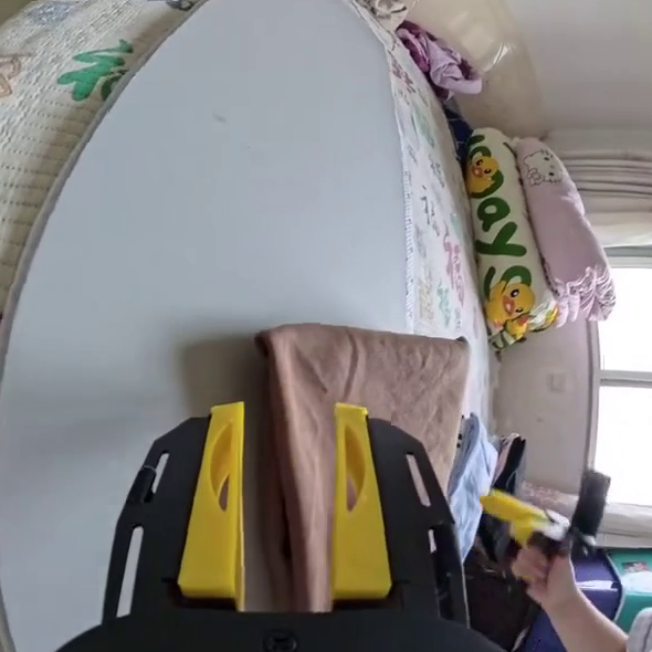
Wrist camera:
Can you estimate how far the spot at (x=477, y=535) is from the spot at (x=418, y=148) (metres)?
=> about 1.116 metres
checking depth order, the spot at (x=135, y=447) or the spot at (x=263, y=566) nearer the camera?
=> the spot at (x=135, y=447)
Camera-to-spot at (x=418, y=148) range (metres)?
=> about 0.752 metres
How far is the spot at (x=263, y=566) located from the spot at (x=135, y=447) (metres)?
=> about 0.139 metres
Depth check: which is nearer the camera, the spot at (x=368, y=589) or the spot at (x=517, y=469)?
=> the spot at (x=368, y=589)
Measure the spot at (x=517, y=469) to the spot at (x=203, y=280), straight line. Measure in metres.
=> about 1.099 metres
